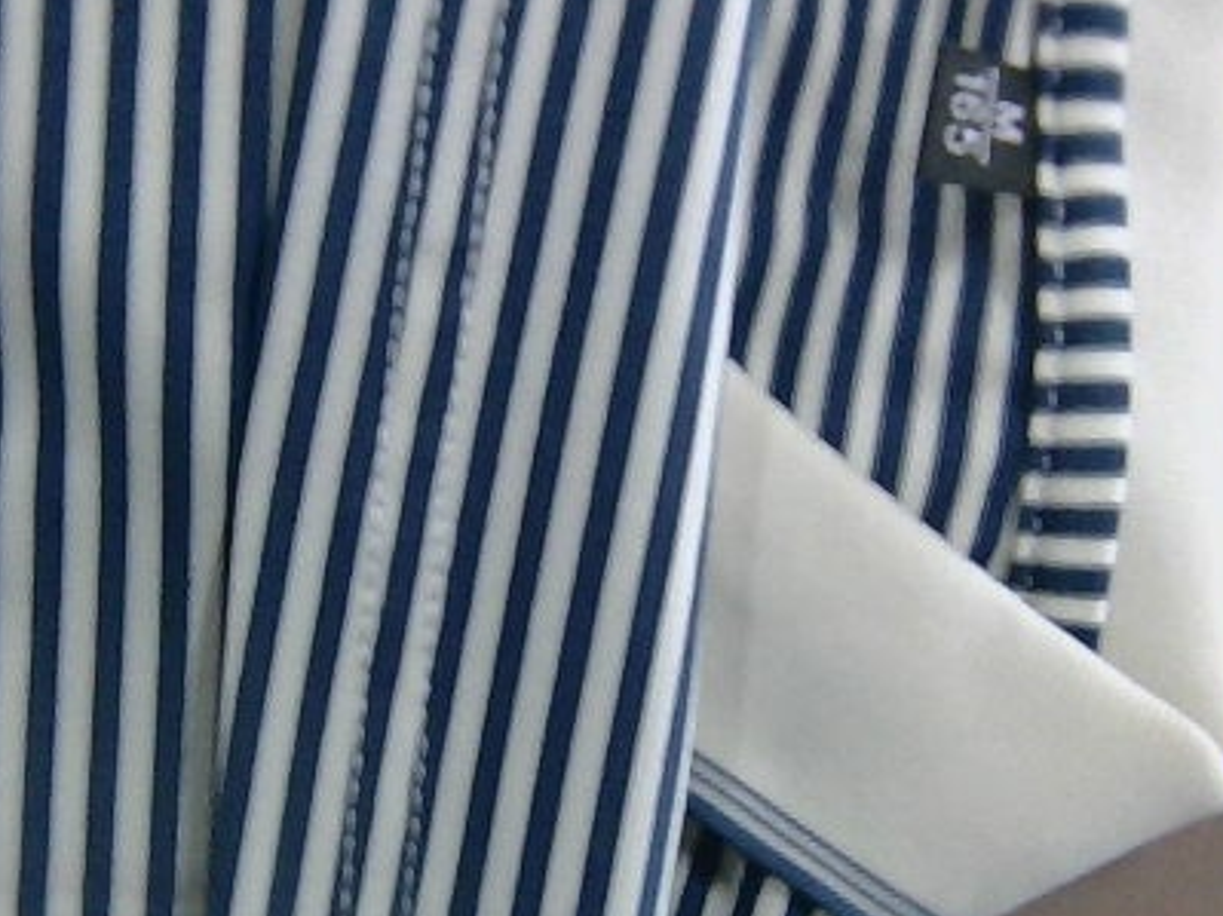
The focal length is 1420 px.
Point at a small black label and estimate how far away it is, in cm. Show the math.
Position in the image: (979, 142)
Endpoints: (974, 185), (992, 61)
Span in pixels = √((992 − 974)² + (185 − 61)²) = 125 px
Actual span ≈ 1.4 cm
Depth = focal length × actual span / span in pixels = 1420 × 1.4 / 125 = 15.9 cm
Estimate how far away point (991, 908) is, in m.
0.152
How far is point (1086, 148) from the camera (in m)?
0.152
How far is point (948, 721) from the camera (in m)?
0.149
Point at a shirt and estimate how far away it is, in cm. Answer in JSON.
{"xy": [317, 556], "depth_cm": 13.7}
